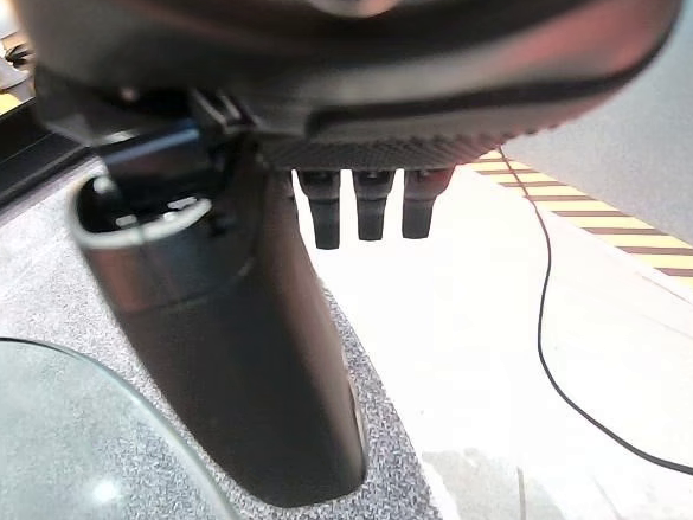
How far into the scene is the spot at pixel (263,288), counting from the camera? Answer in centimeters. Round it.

6

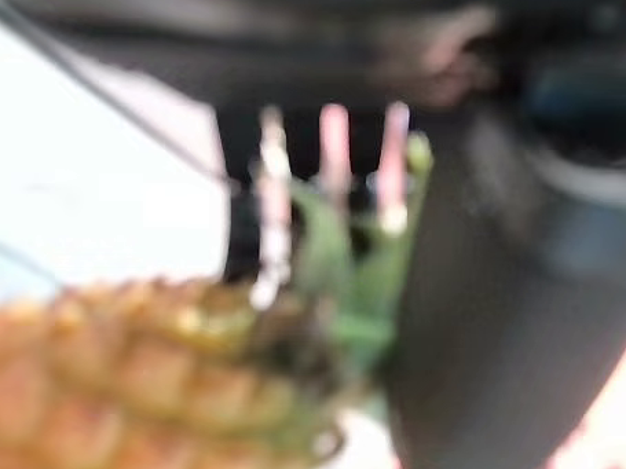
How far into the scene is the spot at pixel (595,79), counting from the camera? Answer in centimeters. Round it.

5

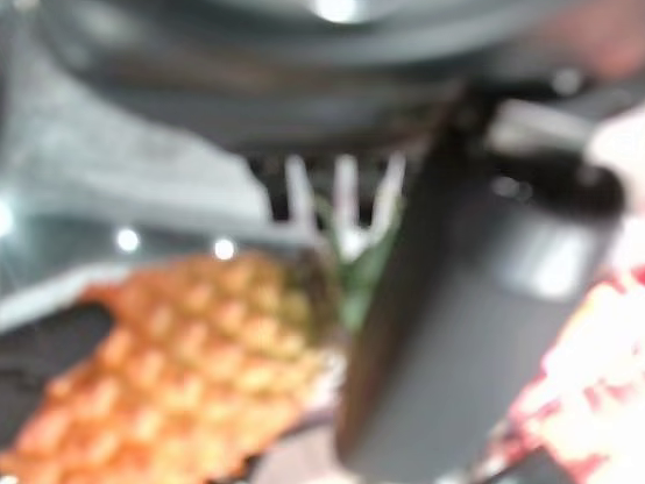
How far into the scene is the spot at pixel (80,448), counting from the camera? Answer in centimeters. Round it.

12

